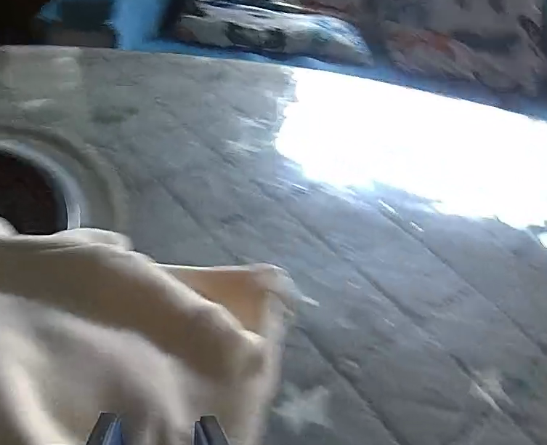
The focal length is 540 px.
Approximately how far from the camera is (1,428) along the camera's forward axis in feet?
0.469

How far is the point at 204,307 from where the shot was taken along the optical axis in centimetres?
18.6

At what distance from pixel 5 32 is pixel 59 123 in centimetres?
233.0

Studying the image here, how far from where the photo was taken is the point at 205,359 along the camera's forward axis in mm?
175

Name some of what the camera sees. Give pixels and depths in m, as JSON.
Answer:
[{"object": "cloth", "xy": [25, 332], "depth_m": 0.176}]

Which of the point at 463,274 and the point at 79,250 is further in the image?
the point at 463,274

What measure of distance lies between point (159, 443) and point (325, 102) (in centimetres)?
35.8

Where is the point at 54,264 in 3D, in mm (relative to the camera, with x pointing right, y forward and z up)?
(-84, 195, -15)

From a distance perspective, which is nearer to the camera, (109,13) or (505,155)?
(505,155)

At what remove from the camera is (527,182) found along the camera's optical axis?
397 mm

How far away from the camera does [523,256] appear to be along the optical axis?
1.026ft

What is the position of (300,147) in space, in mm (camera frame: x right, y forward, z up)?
(20, 381, 53)

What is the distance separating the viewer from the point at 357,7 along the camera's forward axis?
175.9cm

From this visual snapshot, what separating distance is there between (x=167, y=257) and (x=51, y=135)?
165mm

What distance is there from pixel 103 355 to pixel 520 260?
25.4 cm

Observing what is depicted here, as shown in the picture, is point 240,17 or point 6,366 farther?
point 240,17

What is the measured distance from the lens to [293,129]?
405 mm

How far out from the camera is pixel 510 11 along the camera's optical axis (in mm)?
1673
